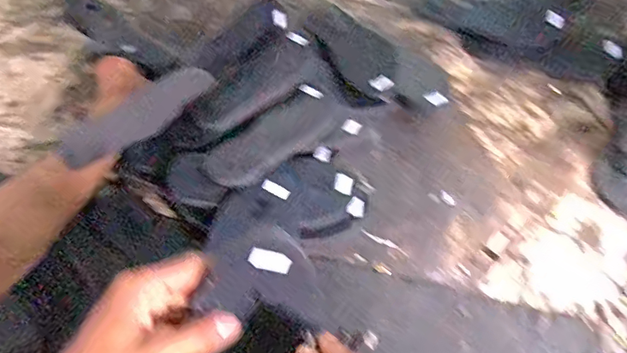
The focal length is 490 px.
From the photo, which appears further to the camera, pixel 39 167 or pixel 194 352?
pixel 39 167

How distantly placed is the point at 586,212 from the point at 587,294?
11.5 cm

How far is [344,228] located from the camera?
0.639m

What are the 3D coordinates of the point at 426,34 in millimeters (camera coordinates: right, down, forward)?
(194, -244, 862)

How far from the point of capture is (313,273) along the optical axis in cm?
61.0

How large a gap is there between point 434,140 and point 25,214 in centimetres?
56.3

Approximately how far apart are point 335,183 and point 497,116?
296 millimetres

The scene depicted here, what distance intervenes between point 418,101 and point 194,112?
13.31 inches

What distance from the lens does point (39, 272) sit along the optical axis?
0.573 metres

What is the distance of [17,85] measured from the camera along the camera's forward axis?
784 millimetres

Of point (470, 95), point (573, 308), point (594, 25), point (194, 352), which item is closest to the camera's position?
point (194, 352)

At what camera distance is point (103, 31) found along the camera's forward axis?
875mm

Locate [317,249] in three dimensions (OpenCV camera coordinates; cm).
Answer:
(0.4, 9.1, 62.0)

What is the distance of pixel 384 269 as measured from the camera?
24.80 inches

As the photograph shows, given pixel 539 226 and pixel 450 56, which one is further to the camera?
pixel 450 56

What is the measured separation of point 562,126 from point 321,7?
1.418ft

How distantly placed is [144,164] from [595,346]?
589 mm

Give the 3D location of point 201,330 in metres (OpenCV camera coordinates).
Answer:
(-0.076, 0.105, 0.332)

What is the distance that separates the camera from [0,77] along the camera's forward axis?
78.6cm

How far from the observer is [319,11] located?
86.1cm

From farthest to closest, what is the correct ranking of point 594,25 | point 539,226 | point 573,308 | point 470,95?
point 594,25 > point 470,95 > point 539,226 > point 573,308

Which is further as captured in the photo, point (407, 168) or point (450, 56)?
point (450, 56)

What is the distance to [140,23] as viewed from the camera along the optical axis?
893 millimetres
